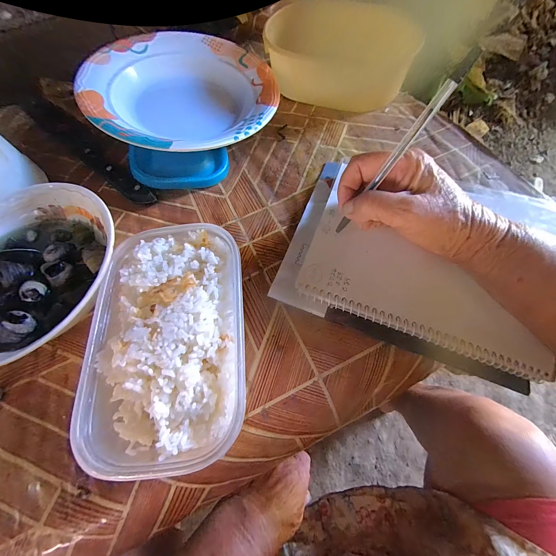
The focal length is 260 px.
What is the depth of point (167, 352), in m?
0.17
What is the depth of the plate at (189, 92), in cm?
31.0
